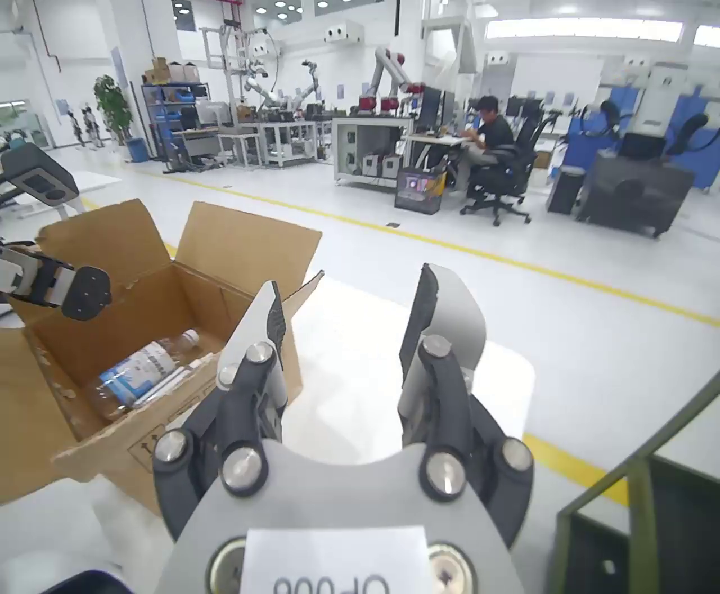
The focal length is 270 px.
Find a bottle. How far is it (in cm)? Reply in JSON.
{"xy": [113, 392], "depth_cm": 38.9}
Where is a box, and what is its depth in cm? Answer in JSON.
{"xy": [216, 287], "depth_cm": 46.0}
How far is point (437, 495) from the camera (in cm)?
5.1
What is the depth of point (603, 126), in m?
2.685
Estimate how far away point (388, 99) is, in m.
3.652
